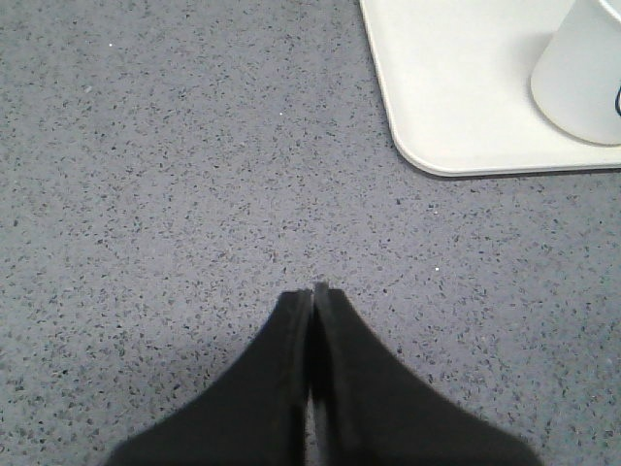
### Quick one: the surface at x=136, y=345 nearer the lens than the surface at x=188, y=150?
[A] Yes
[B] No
[A] Yes

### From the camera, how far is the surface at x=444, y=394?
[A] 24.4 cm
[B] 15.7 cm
[A] 24.4 cm

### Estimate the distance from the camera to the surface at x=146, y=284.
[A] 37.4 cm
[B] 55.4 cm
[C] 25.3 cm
[C] 25.3 cm

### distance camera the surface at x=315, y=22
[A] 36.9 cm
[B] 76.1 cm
[A] 36.9 cm

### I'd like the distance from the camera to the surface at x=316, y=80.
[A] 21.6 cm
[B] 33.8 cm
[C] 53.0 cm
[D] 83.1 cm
[B] 33.8 cm

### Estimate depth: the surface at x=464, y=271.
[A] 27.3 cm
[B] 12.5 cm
[A] 27.3 cm

